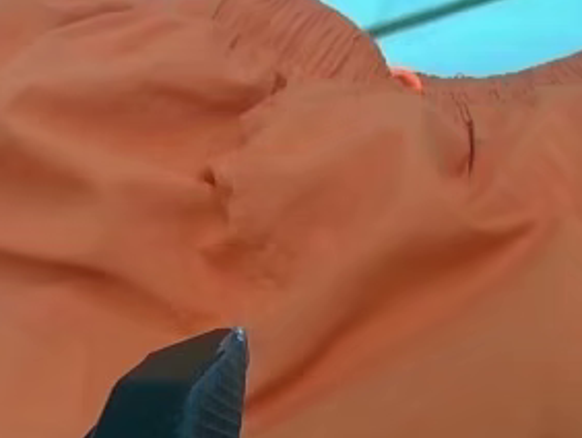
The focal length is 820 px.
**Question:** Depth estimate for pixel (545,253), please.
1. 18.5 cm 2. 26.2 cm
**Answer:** 1.

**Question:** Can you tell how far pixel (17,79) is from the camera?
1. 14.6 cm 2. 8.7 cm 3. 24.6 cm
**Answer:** 3.

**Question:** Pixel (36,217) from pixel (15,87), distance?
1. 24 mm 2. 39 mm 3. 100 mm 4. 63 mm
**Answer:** 2.

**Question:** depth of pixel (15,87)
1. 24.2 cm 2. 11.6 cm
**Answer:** 1.

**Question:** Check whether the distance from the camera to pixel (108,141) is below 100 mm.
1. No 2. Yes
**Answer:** 1.

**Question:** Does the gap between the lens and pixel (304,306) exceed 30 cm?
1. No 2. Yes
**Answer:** 1.

